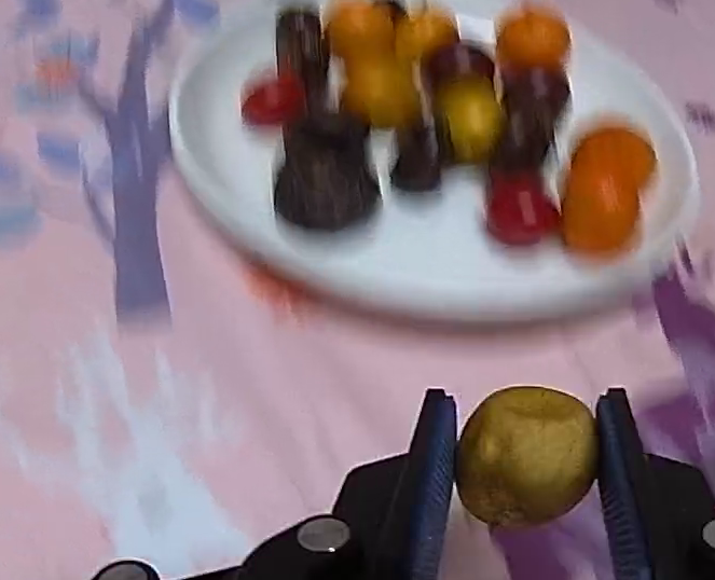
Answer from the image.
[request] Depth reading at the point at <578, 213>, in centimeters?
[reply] 25.7 cm
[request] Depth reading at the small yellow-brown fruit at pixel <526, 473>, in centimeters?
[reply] 11.1 cm
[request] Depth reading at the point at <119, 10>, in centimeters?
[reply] 37.7 cm
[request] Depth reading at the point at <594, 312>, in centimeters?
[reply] 26.8 cm
